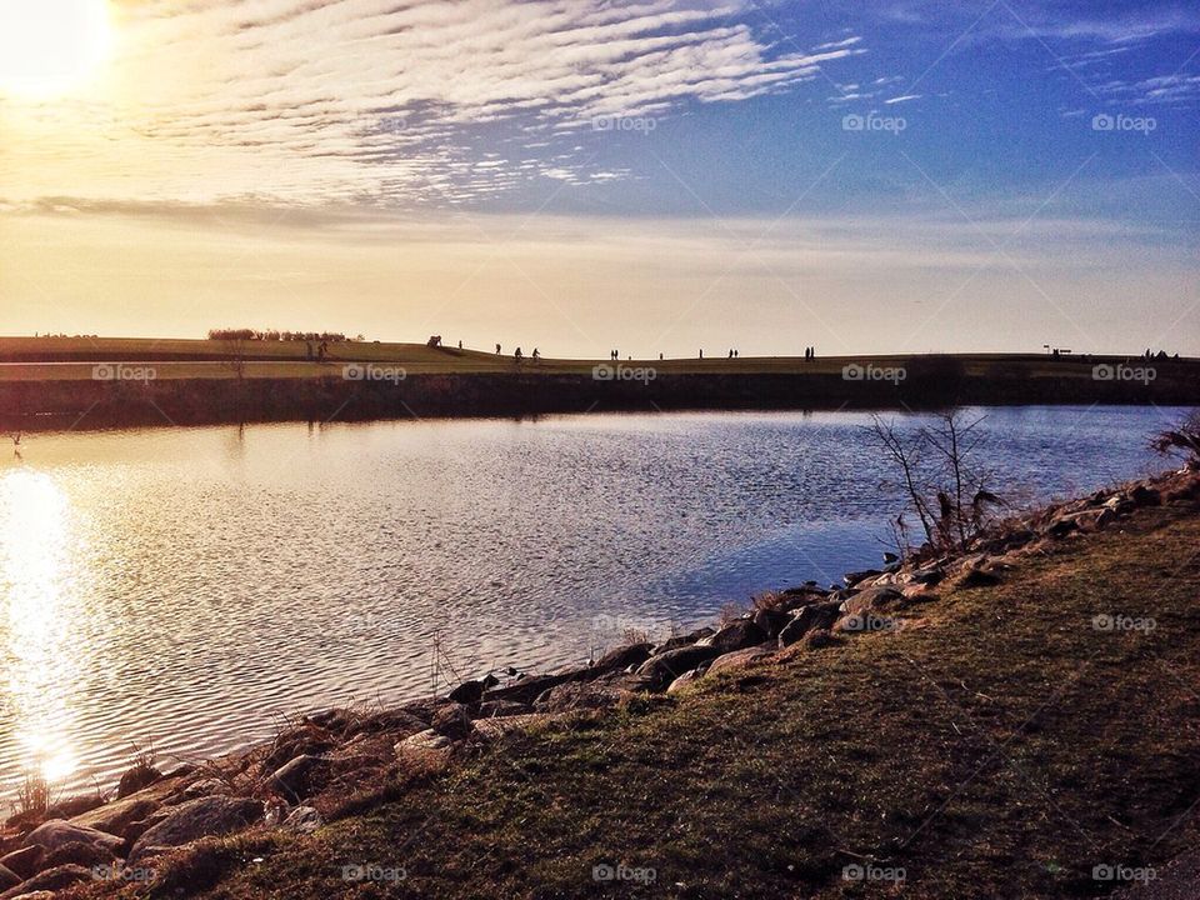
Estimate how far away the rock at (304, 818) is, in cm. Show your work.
Edges: (283, 821), (322, 821)
Actual size: about 35.1 cm
Size in pixels = 322 - 283 = 39 px
Focal length: about 930 px
Depth = focal length * actual size / size in pixels = 930 * 35.1 / 39 = 837.0 cm
